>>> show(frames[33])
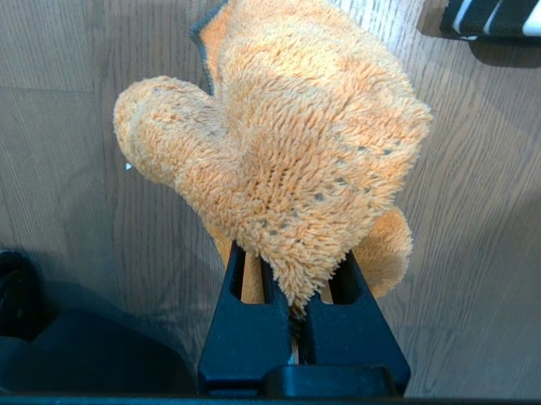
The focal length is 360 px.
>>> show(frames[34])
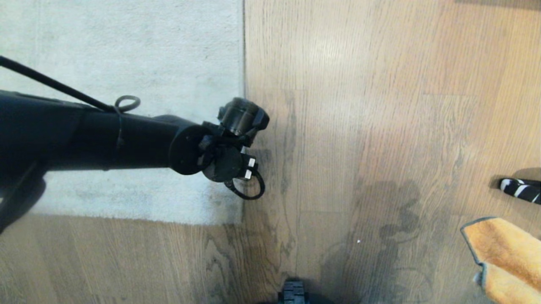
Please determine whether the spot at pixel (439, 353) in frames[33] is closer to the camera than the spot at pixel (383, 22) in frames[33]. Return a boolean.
false
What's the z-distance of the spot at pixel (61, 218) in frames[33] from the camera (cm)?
44.2
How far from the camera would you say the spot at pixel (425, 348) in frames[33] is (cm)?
53.2
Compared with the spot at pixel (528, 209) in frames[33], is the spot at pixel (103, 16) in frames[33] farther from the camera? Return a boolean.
false
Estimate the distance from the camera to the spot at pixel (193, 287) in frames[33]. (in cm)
48.7
